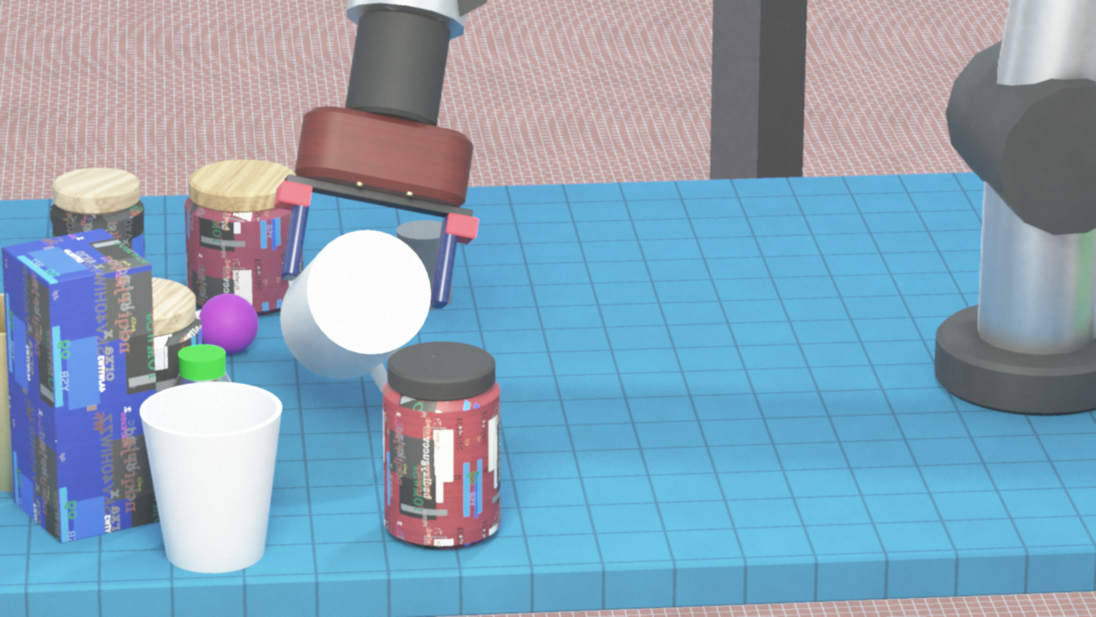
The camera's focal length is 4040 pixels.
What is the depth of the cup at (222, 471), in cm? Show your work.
Actual size ≈ 12.1 cm
Endpoints: (206, 383), (240, 569)
Apparent size = √((240 − 206)² + (569 − 383)²) = 189 px
Distance = focal length × actual size ÷ apparent size = 4040 × 12.1 ÷ 189 = 258.6 cm
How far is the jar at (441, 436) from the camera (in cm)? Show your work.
Actual size ≈ 13.1 cm
Endpoints: (441, 341), (441, 550)
Apparent size = 550 − 341 = 209 px
Distance = focal length × actual size ÷ apparent size = 4040 × 13.1 ÷ 209 = 253.2 cm
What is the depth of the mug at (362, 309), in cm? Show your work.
Actual size ≈ 8.3 cm
Endpoints: (300, 273), (411, 338)
Apparent size = √((411 − 300)² + (338 − 273)²) = 129 px
Distance = focal length × actual size ÷ apparent size = 4040 × 8.3 ÷ 129 = 259.9 cm
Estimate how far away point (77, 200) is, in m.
2.829
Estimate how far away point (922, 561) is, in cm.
253.2
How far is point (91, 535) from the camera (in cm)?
255.3
